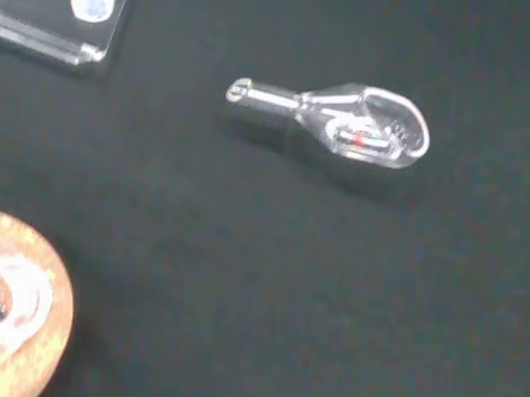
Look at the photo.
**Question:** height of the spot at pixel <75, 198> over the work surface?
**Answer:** 0.0 cm

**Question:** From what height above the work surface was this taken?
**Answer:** 34.5 cm

